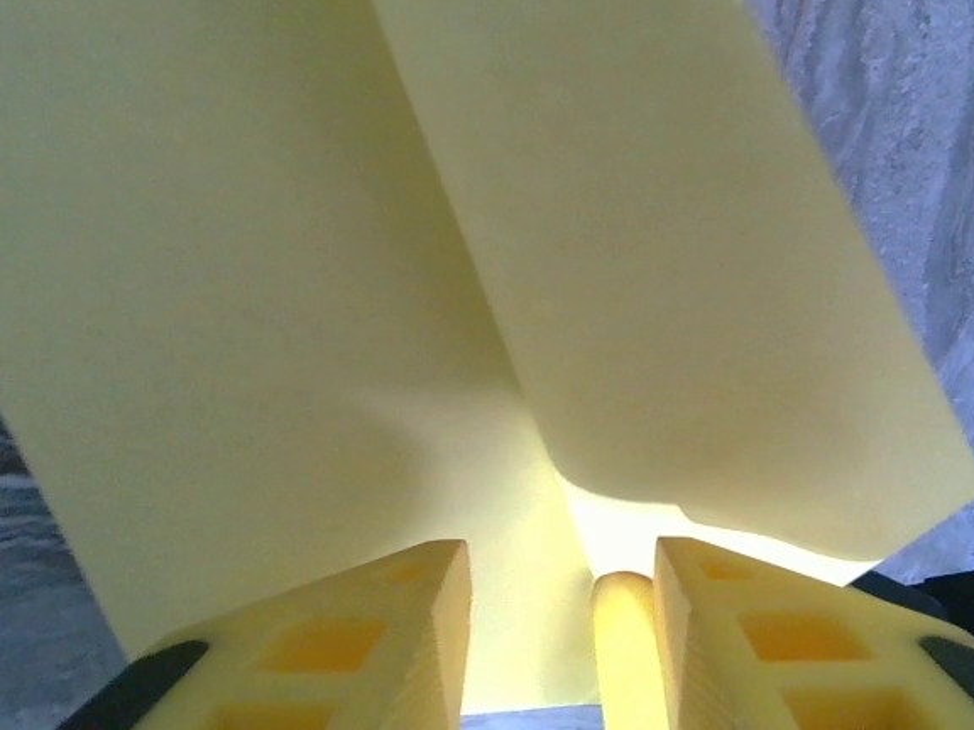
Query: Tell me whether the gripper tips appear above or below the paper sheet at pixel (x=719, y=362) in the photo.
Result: below
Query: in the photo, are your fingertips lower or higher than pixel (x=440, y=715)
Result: higher
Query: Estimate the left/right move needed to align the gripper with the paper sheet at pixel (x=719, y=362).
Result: right 2.3cm
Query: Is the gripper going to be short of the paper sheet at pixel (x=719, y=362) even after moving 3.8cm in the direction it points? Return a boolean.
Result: false
